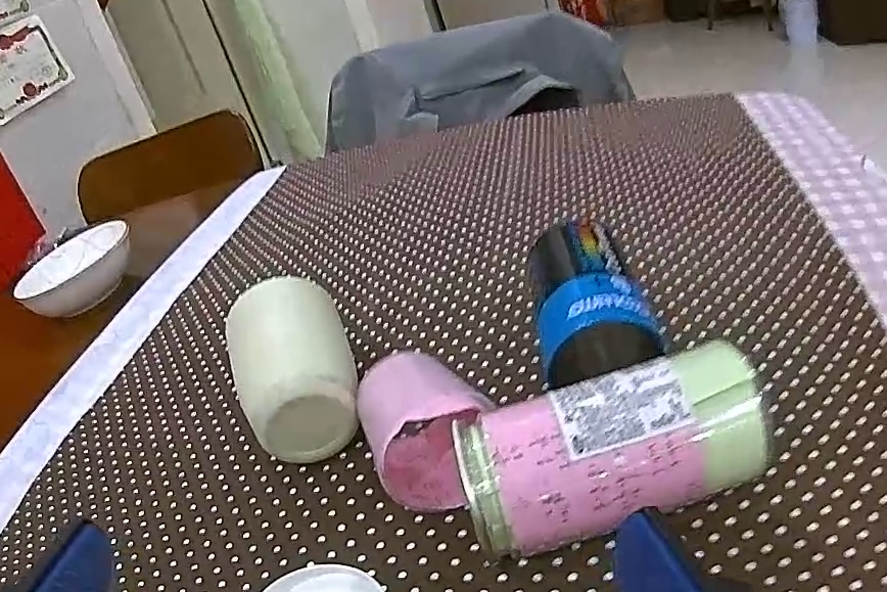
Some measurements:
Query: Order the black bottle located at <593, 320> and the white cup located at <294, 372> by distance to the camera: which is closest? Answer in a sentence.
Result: Of the black bottle located at <593, 320> and the white cup located at <294, 372>, the shallower in depth is the black bottle.
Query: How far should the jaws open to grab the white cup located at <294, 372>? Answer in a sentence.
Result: The white cup located at <294, 372> is roughly 6.9 cm across.
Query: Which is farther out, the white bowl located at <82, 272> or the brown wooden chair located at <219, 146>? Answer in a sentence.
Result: Of the white bowl located at <82, 272> and the brown wooden chair located at <219, 146>, the more distant from the viewpoint is the brown wooden chair.
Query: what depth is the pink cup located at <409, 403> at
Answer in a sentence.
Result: The pink cup located at <409, 403> appears at a camera distance of 30.1 cm.
